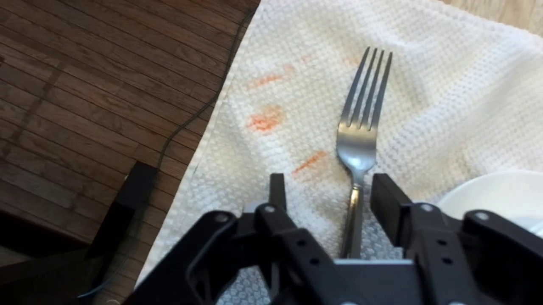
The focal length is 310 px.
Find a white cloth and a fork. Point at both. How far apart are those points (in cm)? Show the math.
White cloth: pixel (460, 124), depth ≈ 20.9 cm
Fork: pixel (357, 130), depth ≈ 20.1 cm
Offset in the image plane ≈ 7.2 cm
Depth offset = 20.9 - 20.1 = 0.8 cm
Total distance = √(offset in the image plane² + depth offset²) = √(7.2² + 0.8²) = 7.2 cm
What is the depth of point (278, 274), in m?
0.104
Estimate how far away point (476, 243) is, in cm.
11.4
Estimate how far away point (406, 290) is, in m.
0.085
